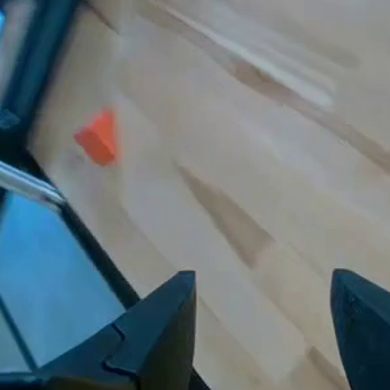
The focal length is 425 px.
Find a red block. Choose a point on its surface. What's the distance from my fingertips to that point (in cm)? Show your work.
Where the fingertips would meet: at (269, 286), depth ≈ 10.9 cm
Red block: at (96, 136), depth ≈ 41.5 cm
Forward = object depth - fingertip depth = 41.5 - 10.9 = 30.6 cm
Right of the fingertips ≈ -14.0 cm
Down from the fingertips ≈ -9.5 cm
Total distance = √(forward² + right² + down²) = √(30.6² + (-14.0)² + (-9.5)²) = 35.0 cm
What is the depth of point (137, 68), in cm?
41.2
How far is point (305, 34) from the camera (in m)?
0.302
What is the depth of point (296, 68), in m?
0.305
